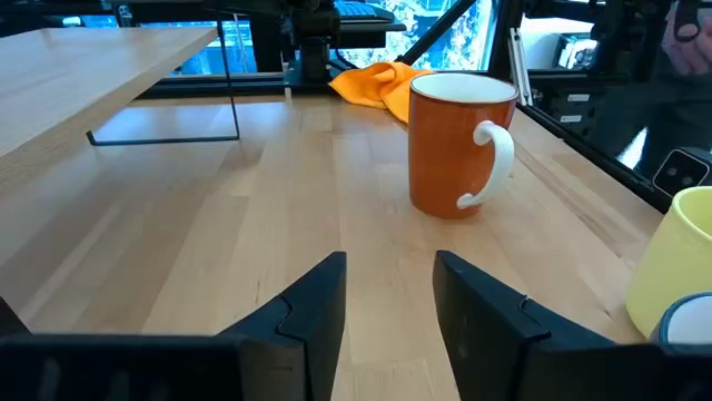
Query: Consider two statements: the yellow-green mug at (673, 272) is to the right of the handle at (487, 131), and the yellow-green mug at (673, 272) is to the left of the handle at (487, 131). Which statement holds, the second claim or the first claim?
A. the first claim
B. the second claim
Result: A
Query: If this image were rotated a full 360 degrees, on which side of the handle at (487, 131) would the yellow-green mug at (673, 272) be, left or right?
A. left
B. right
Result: B
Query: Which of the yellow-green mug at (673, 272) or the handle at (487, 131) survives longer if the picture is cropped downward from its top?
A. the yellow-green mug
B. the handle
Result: A
